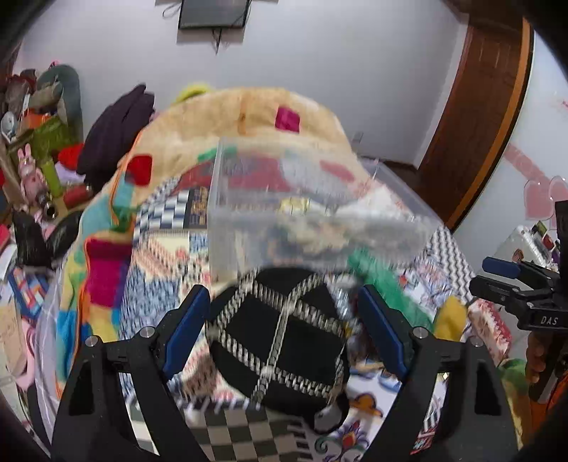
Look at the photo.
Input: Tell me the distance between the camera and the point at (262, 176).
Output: The camera is 33.2 centimetres from the point at (262, 176).
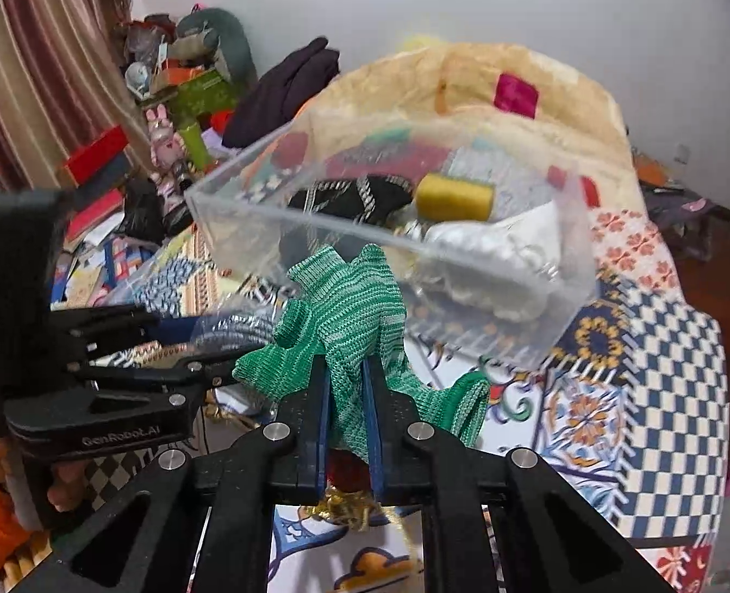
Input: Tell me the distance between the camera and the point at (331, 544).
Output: The camera is 13.7 centimetres from the point at (331, 544).
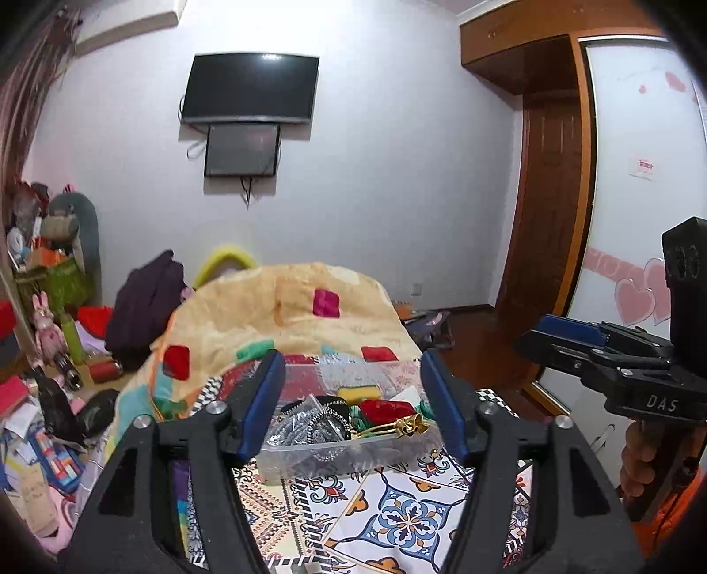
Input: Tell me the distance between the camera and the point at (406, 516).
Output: The camera is 22.5 centimetres from the point at (406, 516).
